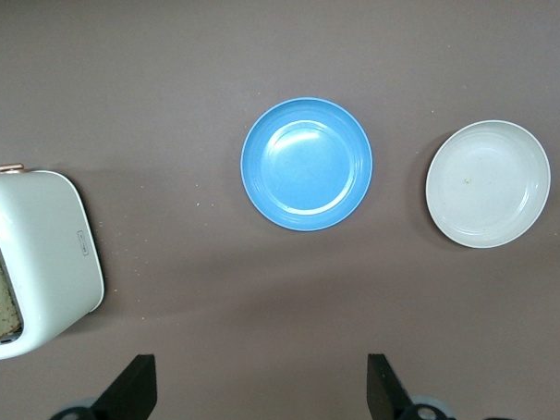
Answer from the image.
If the bread were picked up and set down at the blue plate located at 306,162, which way would it have moved across the image: left or right?
right
Is the bread located up or down from the white toaster, as seen in the picture?
down
Would a person carrying the blue plate located at 306,162 over to the white toaster have to move it toward the right or the left side of the photo?
left
Down or up: in the picture, where is the bread compared with the blue plate located at 306,162?
down
Would moving the gripper ahead by 500 mm carry its fingertips past the white toaster?
Yes.
